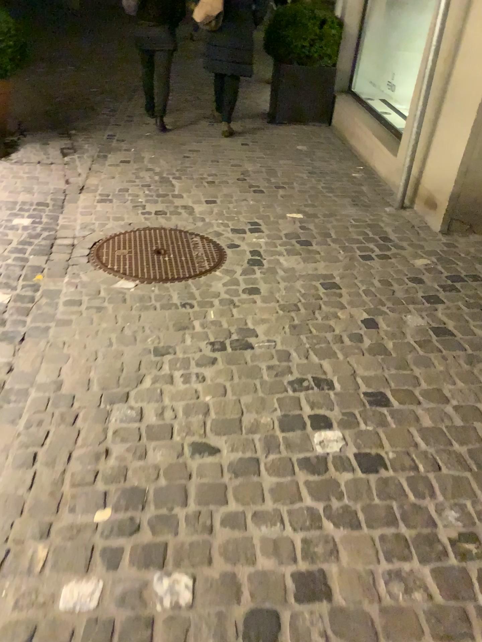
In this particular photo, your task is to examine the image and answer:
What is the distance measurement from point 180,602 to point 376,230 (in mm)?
2618

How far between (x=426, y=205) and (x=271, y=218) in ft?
3.29

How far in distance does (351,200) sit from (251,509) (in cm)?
284

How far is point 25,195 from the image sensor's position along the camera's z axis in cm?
355

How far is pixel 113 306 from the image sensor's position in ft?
7.84

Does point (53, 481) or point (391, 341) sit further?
point (391, 341)

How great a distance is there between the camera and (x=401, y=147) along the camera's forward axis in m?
3.55

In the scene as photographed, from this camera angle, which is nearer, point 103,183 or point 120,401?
point 120,401

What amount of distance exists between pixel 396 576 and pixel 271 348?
3.30ft

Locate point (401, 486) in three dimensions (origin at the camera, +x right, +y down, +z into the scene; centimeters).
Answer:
(47, 51, 155)

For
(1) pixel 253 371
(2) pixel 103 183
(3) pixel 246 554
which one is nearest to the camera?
(3) pixel 246 554

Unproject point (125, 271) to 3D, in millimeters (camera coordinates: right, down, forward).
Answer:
(-584, -221, 2699)

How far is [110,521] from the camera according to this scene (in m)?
1.41

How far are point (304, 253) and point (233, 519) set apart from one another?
6.04ft

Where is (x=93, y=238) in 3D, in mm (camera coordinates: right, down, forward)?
(-844, -435, 3037)

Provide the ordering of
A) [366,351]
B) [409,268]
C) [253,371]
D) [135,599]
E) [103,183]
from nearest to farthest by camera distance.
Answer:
[135,599] < [253,371] < [366,351] < [409,268] < [103,183]

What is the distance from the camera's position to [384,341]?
221 cm

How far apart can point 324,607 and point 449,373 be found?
1094 mm

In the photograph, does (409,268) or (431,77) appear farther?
(431,77)

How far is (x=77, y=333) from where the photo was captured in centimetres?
219

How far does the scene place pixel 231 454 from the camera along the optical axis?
1637 millimetres

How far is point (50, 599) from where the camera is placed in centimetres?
122

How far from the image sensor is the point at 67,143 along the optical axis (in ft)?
15.5
